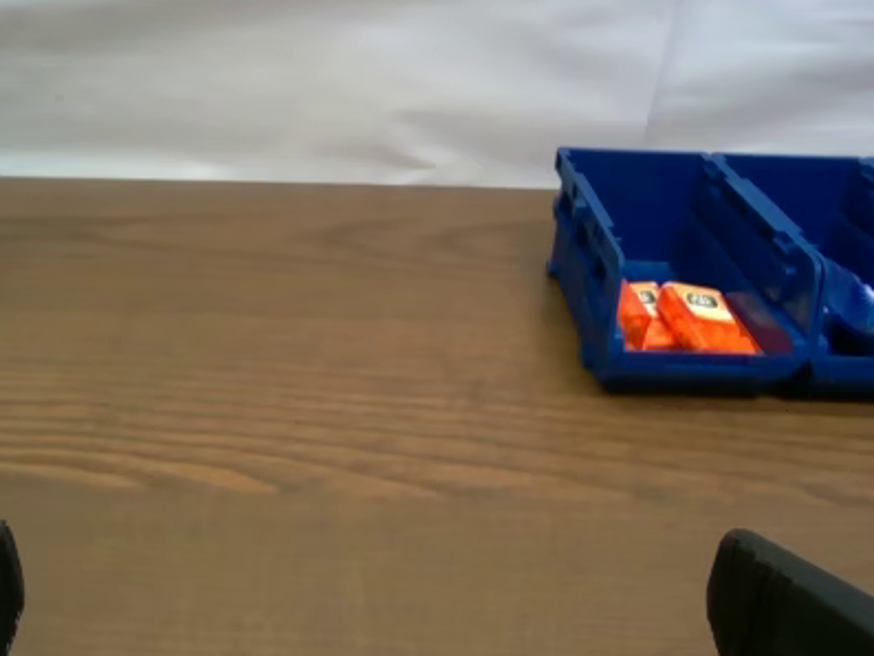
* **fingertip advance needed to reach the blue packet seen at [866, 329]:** 28.1 cm
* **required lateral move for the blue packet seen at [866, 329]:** right
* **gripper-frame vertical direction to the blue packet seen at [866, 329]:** down
